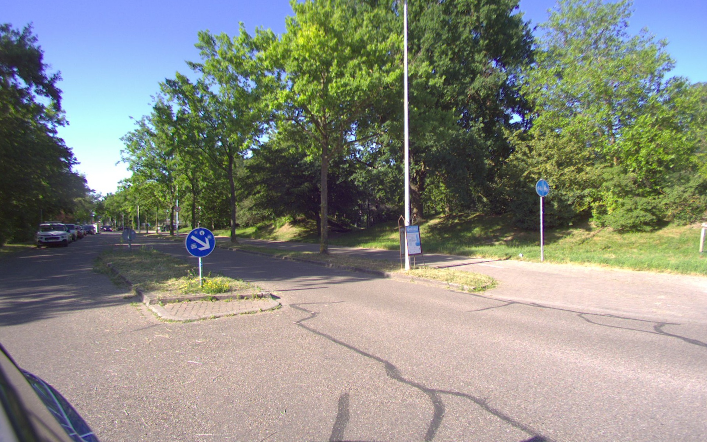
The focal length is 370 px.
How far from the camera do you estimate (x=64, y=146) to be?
31083 millimetres

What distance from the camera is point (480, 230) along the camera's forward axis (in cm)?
2160

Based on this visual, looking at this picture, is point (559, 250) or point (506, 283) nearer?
point (506, 283)

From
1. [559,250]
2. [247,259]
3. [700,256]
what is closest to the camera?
[700,256]

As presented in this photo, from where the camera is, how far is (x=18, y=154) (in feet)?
67.5

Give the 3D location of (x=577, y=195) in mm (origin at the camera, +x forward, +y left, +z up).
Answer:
(18827, -11754, 1239)

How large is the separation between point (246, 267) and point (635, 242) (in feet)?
53.0

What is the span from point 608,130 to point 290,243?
20.0 meters

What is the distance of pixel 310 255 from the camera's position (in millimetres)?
15737

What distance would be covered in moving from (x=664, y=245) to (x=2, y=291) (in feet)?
69.6

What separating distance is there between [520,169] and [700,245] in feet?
26.4

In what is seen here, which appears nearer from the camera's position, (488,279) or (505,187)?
(488,279)

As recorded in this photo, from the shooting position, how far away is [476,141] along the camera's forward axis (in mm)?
18923

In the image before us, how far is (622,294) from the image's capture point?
300 inches

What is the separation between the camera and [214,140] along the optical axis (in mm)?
22452

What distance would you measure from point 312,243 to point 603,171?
17178mm

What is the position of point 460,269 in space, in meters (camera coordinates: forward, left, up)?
(10.31, -3.14, -1.37)

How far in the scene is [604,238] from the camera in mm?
16719

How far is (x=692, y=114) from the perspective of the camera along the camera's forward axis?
1771cm

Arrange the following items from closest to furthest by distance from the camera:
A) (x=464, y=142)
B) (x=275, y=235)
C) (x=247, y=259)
(x=247, y=259) < (x=464, y=142) < (x=275, y=235)

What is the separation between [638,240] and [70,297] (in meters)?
19.9

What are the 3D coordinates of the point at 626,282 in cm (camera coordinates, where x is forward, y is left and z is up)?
(870, -660, -145)
